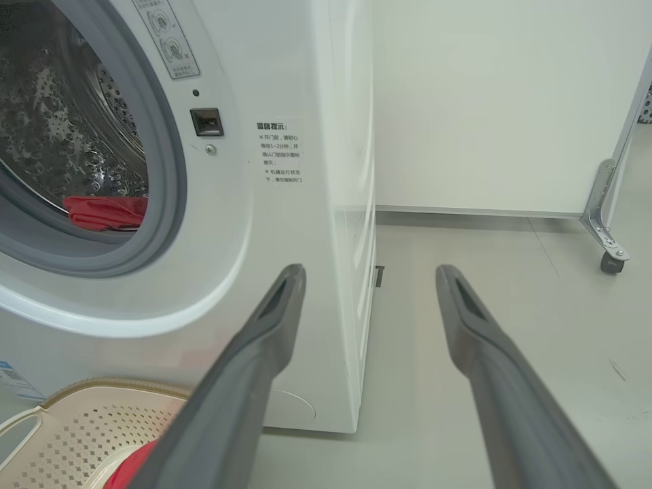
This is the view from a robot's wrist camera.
How much is the distance from the castor at column 612, row 261 to the white panel at column 500, row 102 (inches)? Roughly is fine.
17 in
Please compare the castor at column 612, row 261 and point column 286, row 28 and say which is nearer to the camera.
Point column 286, row 28
In this picture, how far from the camera is point column 67, row 172 (inches)? Roughly is fine.
21 in
Any idea how far point column 324, row 174 is from point column 67, row 172 (inches)? Roughly is fine.
19 in
What's the depth of the white panel at column 500, row 102 in this frame (inches)? Roughly is fine.
28 in
Along the viewing direction, how far away is point column 25, row 377 (inches)? Roughly is fine.
20 in
Calculate the distance from point column 240, row 115 to point column 131, row 348. Answer in inches. Roughly is fine.
13 in
